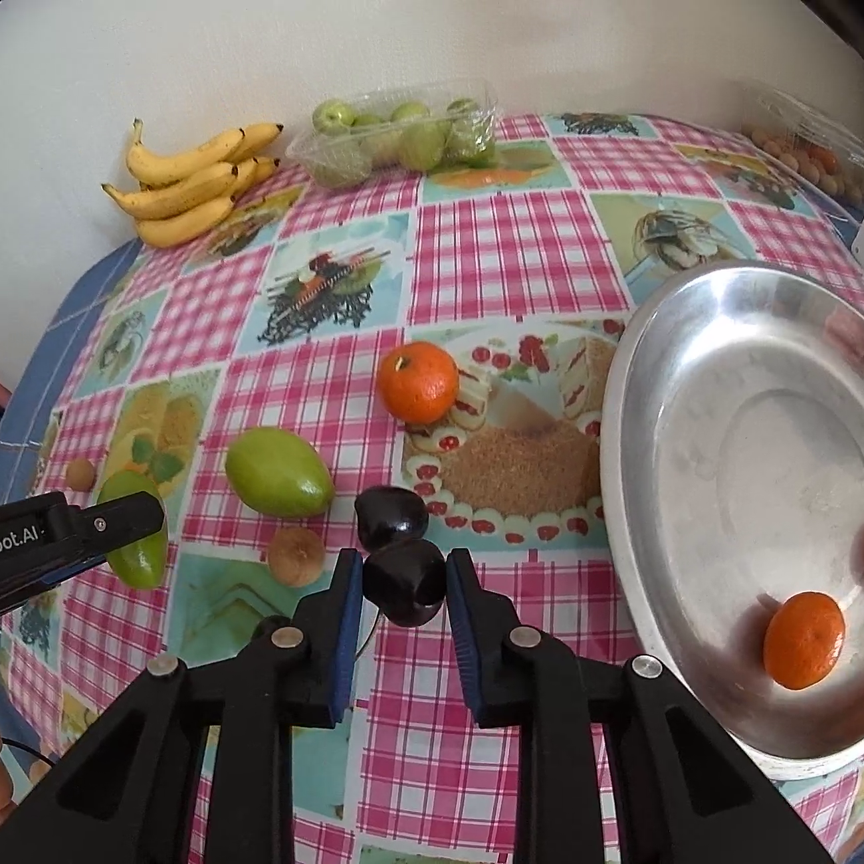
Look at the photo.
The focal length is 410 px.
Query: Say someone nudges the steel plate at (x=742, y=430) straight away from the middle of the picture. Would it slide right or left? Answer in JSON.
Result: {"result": "right"}
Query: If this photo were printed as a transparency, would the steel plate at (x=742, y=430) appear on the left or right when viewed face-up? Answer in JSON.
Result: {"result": "right"}
